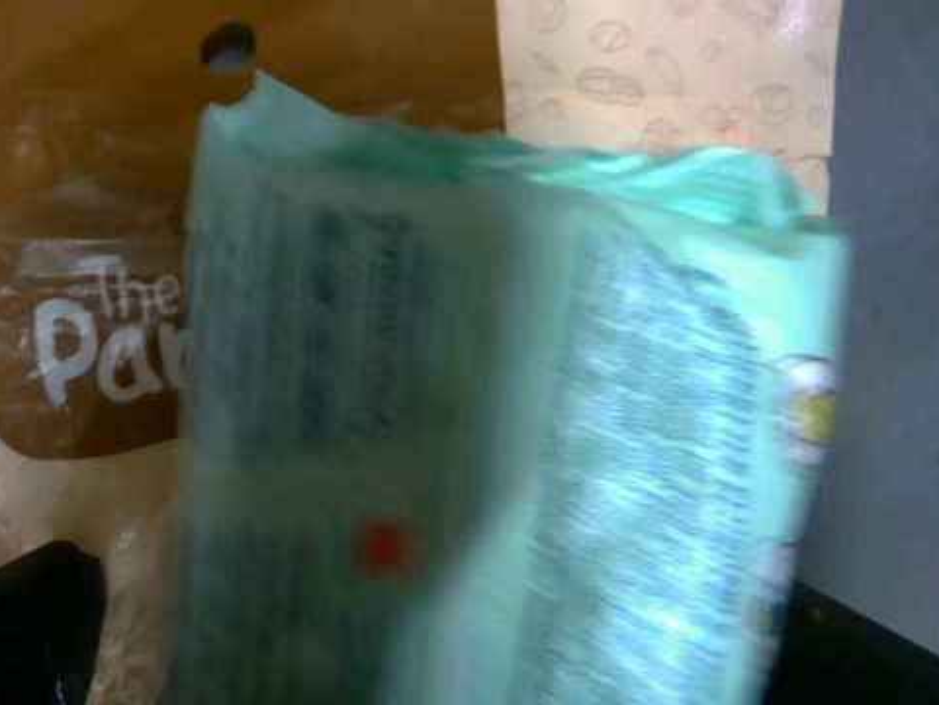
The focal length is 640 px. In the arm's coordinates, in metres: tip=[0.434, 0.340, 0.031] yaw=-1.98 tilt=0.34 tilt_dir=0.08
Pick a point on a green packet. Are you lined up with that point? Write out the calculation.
Green packet: at (507, 402)
Spot straight below the gripper: (392, 579)
Error right in the image ~ 0.016 m
Error up in the image ~ 0.032 m
Image right, in the arm's axes = (cos(yaw), sin(yaw)) = (cos(-1.98), sin(-1.98)) = (-0.398, -0.917)
Image up, in the arm's axes = (-sin(yaw), cos(yaw)) = (0.917, -0.398)
Move = error right * image right + error up * image up = 0.016 * (-0.398, -0.917) + 0.032 * (0.917, -0.398) = (0.023, -0.027) m
Target = tip + move = (0.434, 0.340) + (0.023, -0.027) = (0.457, 0.313) m
Length of the move = sqrt(0.023**2 + (-0.027)**2) = 0.035 m
Lined up (within 0.02 m)? 0.035 >= 0.02, so no
